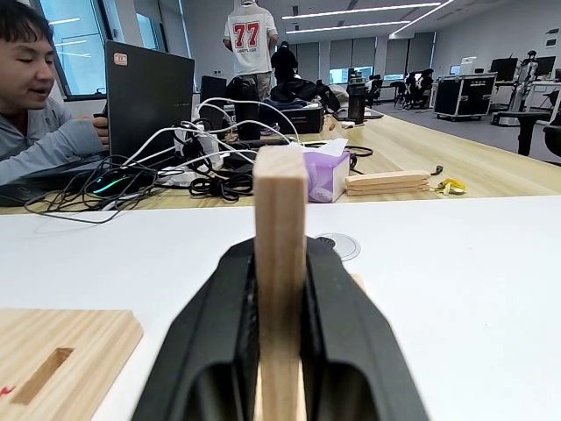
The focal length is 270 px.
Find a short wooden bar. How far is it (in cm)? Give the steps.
Pixel: (281, 228)
Edges: (257, 283), (303, 283)
Span in pixels = 303 - 257 = 46 px
Actual span: about 1.2 cm
Distance from the camera = focal length * actual span / span in pixels = 270 * 1.2 / 46 = 7.0 cm
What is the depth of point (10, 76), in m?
0.547
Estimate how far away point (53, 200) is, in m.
0.440
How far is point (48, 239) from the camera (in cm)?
30.2
